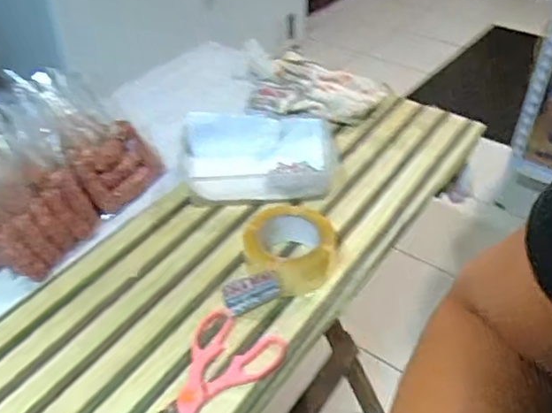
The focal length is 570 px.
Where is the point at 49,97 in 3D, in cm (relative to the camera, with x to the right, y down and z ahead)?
(-32.8, -15.8, 83.8)

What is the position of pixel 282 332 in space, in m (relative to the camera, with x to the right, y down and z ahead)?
(0.008, 0.144, 0.654)

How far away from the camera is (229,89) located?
1.10 m

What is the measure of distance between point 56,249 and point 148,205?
144 millimetres

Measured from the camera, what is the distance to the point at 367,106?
985mm

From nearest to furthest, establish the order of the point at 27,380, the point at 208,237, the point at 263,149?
1. the point at 27,380
2. the point at 208,237
3. the point at 263,149

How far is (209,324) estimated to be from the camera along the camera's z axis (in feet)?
2.15

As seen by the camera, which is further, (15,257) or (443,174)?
(443,174)

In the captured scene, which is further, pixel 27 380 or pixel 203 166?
pixel 203 166

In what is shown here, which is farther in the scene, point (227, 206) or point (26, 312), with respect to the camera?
point (227, 206)

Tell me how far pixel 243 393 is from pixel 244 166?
0.37m

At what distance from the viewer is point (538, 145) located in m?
1.68

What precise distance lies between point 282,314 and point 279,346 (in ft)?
0.17

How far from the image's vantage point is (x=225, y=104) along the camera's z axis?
1072 millimetres

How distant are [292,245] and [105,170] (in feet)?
0.92

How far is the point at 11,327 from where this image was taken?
66.4 centimetres

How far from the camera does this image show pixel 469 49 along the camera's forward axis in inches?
107.71

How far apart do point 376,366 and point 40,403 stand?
1001 millimetres

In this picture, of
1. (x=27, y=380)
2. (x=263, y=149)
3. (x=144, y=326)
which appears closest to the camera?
(x=27, y=380)

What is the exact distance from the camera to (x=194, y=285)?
736 mm

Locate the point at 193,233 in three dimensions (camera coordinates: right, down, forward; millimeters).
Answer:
(-113, 37, 787)

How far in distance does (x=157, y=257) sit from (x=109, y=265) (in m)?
0.06

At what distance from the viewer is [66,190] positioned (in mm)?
761
